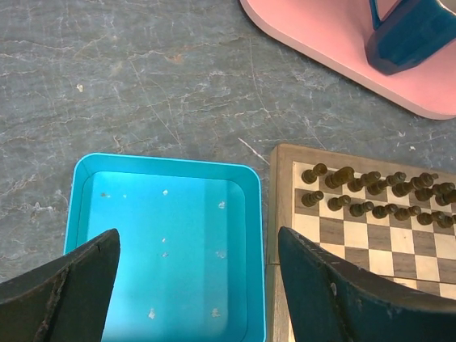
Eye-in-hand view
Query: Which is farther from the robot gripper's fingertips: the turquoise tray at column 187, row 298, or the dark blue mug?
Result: dark blue mug
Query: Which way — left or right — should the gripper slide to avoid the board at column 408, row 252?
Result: left
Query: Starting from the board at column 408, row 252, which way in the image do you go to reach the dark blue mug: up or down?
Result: up
